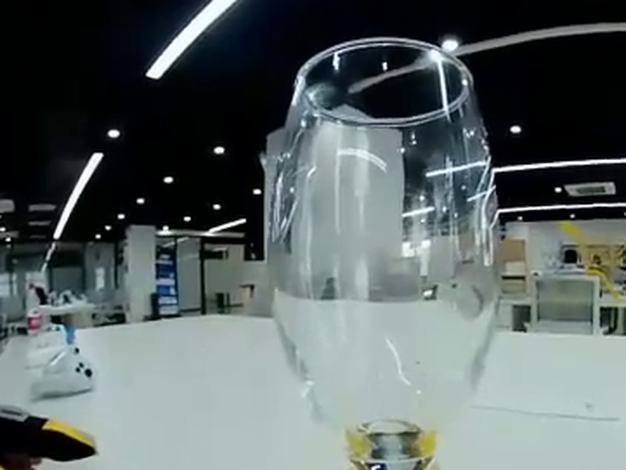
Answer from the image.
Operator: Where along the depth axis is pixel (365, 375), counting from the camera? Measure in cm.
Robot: Its depth is about 7.9 centimeters.
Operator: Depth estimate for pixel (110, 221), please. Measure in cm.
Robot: It's 593.6 centimeters away.
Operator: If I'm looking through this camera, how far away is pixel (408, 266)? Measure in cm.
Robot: 7.9 centimeters, roughly.
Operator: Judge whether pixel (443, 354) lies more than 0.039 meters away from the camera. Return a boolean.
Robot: True
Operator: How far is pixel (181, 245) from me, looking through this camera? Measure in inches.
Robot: Somewhere near 218.4 inches.
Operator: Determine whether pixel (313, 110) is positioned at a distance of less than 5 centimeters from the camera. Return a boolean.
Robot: False
